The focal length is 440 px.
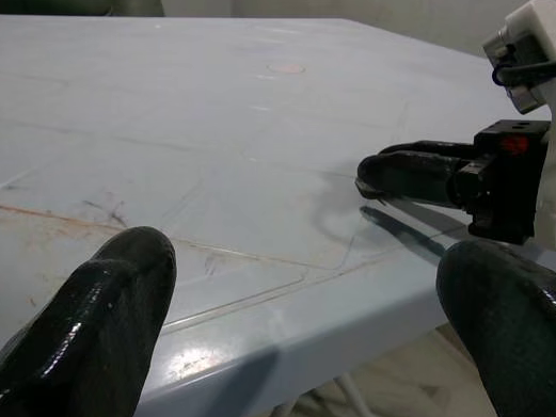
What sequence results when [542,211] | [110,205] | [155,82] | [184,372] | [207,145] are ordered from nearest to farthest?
[184,372] < [542,211] < [110,205] < [207,145] < [155,82]

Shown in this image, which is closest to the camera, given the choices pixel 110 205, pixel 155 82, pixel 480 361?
pixel 480 361

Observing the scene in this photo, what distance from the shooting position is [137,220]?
0.825 ft

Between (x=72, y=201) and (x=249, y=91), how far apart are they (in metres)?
0.261

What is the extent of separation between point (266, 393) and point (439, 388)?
3.063 feet

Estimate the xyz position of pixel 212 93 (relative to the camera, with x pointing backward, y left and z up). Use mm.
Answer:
(-459, 68, 121)

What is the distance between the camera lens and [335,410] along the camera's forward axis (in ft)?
3.010

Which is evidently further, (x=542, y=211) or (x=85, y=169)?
(x=85, y=169)

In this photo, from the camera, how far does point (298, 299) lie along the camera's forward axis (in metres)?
0.208

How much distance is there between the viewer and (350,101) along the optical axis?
18.34 inches

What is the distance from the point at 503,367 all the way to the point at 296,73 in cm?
51.1

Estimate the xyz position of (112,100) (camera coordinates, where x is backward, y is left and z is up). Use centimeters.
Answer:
(-41.9, 15.8, 10.3)

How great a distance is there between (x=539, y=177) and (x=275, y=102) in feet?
0.913

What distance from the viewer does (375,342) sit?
21.8 cm

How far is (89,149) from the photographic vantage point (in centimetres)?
32.5

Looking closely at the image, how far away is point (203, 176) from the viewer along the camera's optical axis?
0.303 metres

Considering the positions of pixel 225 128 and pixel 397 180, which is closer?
pixel 397 180

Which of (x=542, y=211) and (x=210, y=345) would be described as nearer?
(x=210, y=345)

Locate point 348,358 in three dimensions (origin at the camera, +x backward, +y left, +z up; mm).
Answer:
(-212, -35, -74)

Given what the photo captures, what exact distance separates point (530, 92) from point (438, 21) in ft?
2.889

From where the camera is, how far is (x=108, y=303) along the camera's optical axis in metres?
0.068

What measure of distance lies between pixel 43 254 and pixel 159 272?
0.161 metres

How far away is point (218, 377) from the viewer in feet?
0.564
